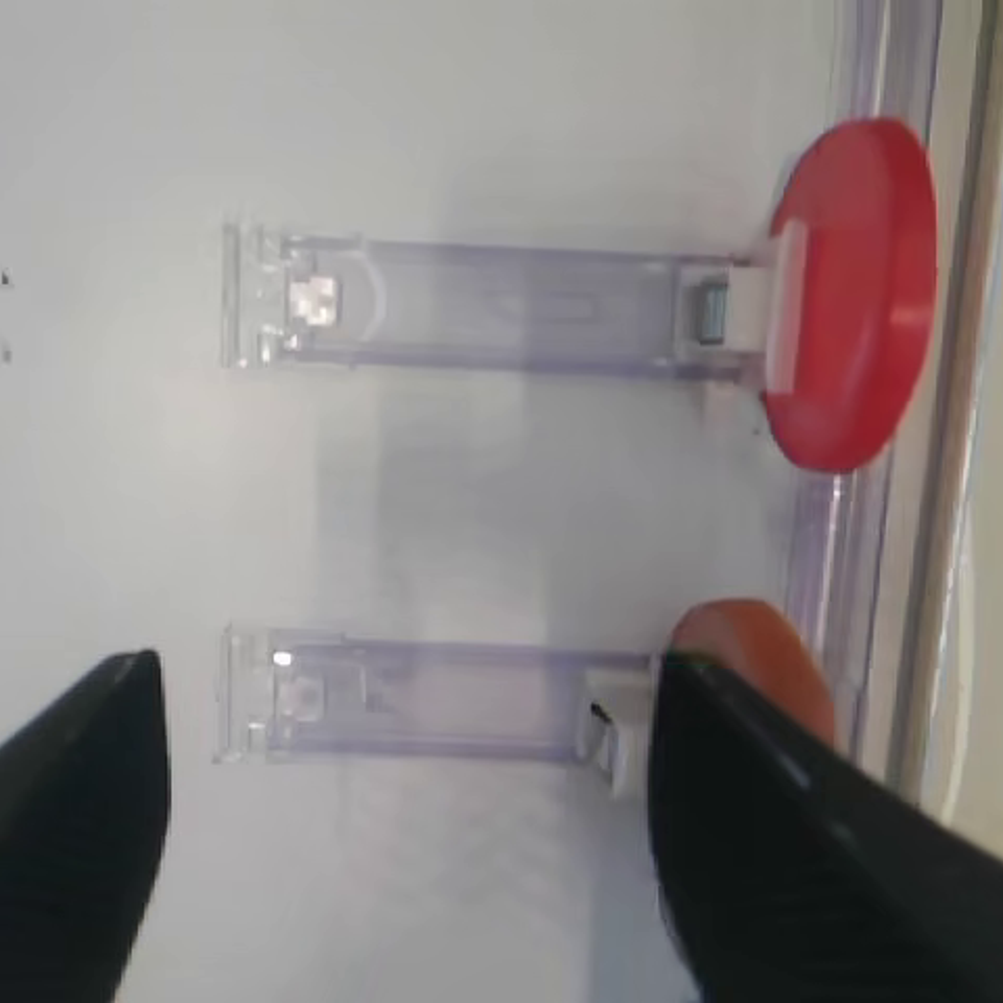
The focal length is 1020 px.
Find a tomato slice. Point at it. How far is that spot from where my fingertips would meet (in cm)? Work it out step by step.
Where the fingertips would meet: at (410, 690), depth ≈ 12.1 cm
Tomato slice: at (855, 293), depth ≈ 22.6 cm
Ahead = object depth - fingertip depth = 22.6 - 12.1 = 10.5 cm
Right of the fingertips ≈ 9.8 cm
Down from the fingertips ≈ -6.3 cm
Total distance = sqrt(ahead^2 + right^2 + down^2) = sqrt(10.5^2 + 9.8^2 + (-6.3)^2) = 15.7 cm
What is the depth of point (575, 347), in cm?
29.2
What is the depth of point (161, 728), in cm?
11.9
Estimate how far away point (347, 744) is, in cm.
30.7
